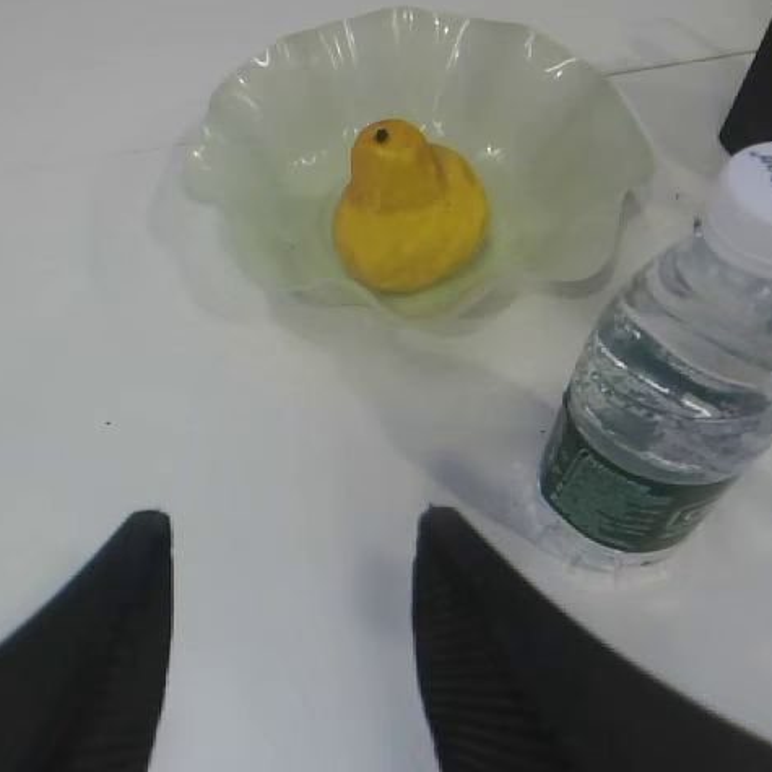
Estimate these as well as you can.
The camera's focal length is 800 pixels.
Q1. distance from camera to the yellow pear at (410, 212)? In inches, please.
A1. 14 inches

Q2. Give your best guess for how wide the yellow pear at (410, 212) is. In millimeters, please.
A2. 67 millimeters

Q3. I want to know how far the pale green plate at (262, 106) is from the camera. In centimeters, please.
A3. 44 centimeters

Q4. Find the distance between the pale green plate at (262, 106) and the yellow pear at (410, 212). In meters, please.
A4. 0.13 meters

